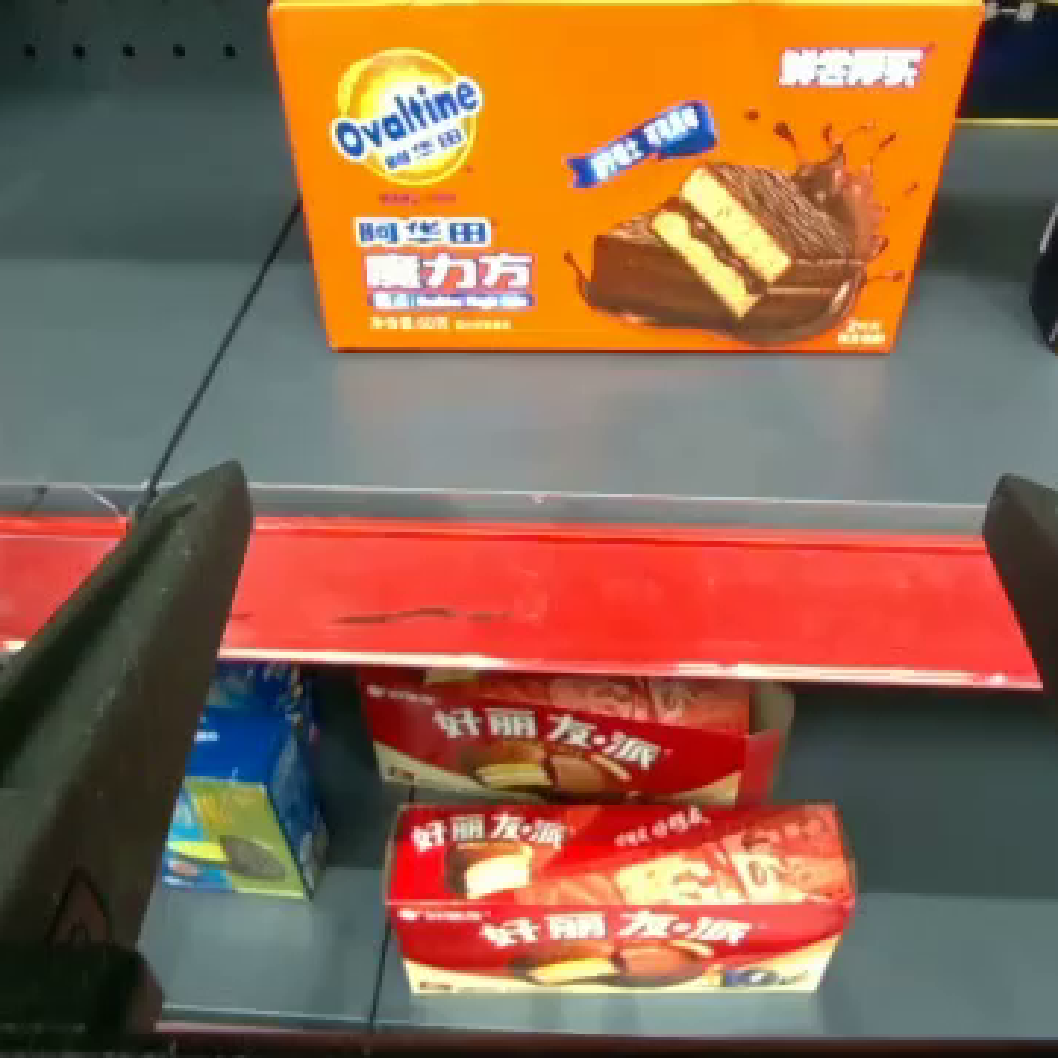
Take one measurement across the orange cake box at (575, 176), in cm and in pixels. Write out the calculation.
Real size ≈ 18.1 cm
Opposite edges: (301, 176), (938, 176)
Apparent size = 938 − 301 = 637 px
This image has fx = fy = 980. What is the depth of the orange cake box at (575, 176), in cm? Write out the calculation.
Distance from the camera = focal length × real size ÷ apparent size = 980 × 18.1 ÷ 637 = 27.8 cm
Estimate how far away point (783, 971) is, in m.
0.53
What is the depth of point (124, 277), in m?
0.35
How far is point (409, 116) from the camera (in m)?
0.27
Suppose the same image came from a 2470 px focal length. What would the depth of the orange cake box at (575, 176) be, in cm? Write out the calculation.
Distance from the camera = focal length × real size ÷ apparent size = 2470 × 18.1 ÷ 637 = 70.2 cm
